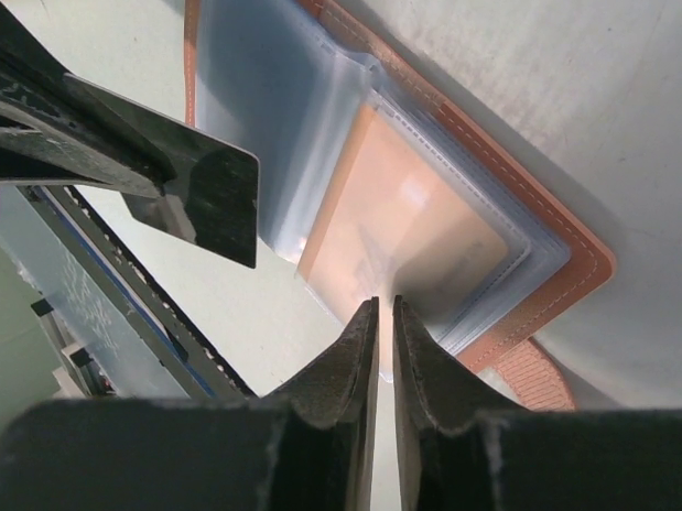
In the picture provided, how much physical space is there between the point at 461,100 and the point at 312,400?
81 millimetres

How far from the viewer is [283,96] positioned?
14.6 centimetres

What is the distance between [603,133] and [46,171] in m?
0.165

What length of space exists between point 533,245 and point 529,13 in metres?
0.050

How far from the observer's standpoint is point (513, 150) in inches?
4.39

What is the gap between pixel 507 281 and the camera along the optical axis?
11.6cm

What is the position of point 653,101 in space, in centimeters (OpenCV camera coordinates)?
(6.0, -3.0, 8.5)

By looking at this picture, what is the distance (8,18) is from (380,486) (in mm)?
259

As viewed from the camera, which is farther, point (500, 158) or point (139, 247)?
point (139, 247)

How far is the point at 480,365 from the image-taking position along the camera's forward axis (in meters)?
0.143

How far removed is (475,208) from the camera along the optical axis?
0.368 ft

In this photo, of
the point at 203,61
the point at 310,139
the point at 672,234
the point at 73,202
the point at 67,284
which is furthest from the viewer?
the point at 67,284

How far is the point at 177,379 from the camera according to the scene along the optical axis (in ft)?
1.516

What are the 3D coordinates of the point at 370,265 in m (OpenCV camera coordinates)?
(0.010, 0.003, 0.150)

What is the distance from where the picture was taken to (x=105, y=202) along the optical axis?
37.1cm

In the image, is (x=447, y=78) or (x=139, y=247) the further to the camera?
(x=139, y=247)

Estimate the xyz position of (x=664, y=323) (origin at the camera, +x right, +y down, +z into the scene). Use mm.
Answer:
(76, 16, 104)

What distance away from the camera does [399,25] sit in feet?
0.388

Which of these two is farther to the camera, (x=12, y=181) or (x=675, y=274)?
(x=12, y=181)

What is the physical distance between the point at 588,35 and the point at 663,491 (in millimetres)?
89

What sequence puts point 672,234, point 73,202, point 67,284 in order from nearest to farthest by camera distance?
point 672,234 → point 73,202 → point 67,284

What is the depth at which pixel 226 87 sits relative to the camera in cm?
16.6
